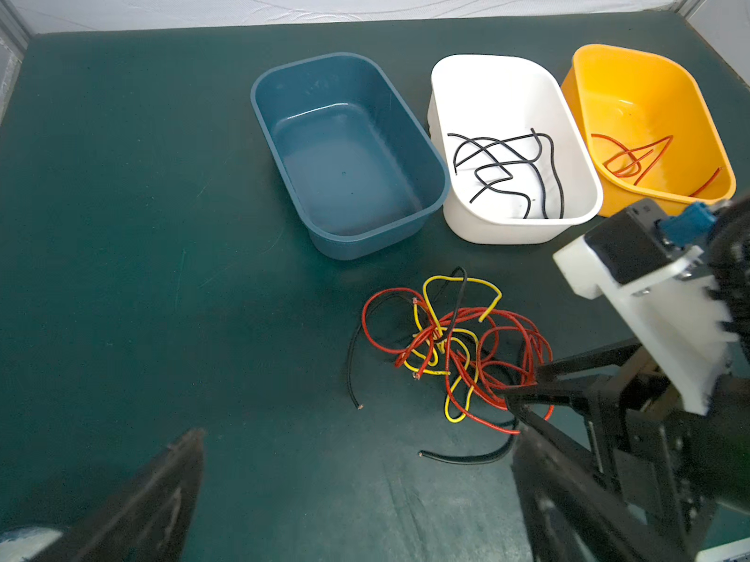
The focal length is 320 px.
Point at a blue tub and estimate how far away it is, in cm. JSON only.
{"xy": [360, 162], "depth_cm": 40.9}
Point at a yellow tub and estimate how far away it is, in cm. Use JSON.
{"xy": [632, 94], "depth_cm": 47.5}
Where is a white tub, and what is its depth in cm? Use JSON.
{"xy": [494, 96], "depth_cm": 45.1}
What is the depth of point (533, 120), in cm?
43.2
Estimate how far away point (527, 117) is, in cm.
44.3
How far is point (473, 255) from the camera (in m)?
0.37
